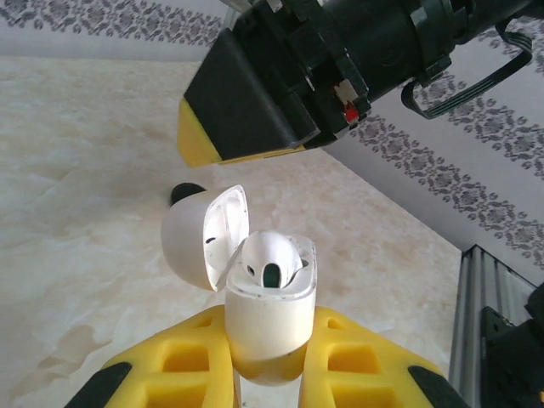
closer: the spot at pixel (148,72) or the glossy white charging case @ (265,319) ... The glossy white charging case @ (265,319).
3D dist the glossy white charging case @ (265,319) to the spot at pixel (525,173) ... 72 cm.
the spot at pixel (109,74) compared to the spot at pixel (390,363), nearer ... The spot at pixel (390,363).
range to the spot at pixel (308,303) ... 7 cm.
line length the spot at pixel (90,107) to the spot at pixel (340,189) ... 42 cm.
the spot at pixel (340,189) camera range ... 61 cm.
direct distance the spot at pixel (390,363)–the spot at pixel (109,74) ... 63 cm.
